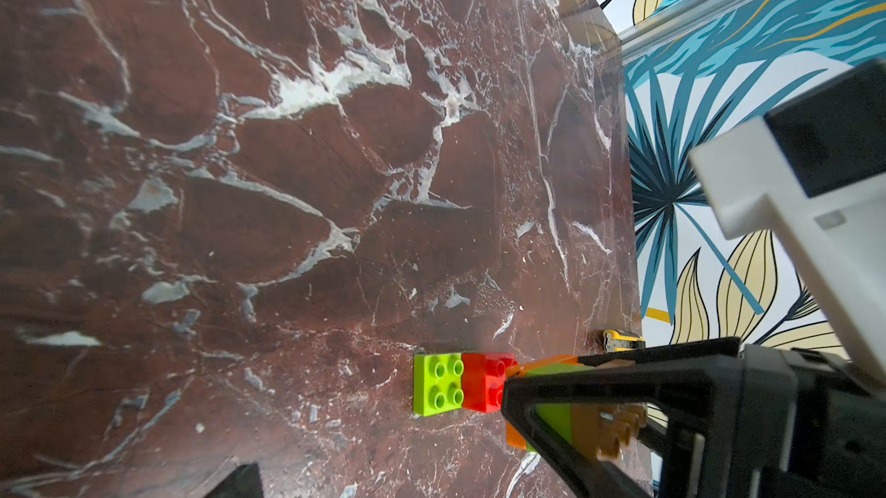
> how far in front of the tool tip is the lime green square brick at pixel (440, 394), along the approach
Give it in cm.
8.3
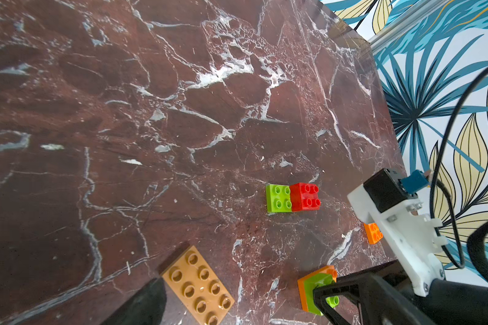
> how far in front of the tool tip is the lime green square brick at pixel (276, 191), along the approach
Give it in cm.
14.9
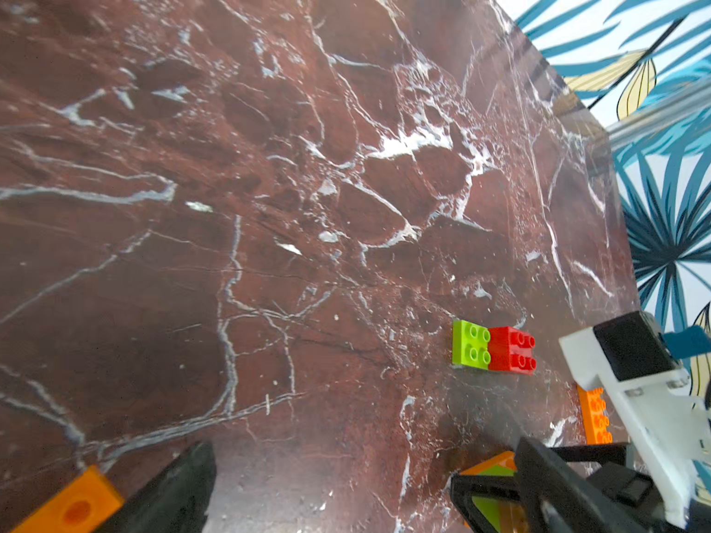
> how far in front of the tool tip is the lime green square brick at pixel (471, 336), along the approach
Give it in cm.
13.2
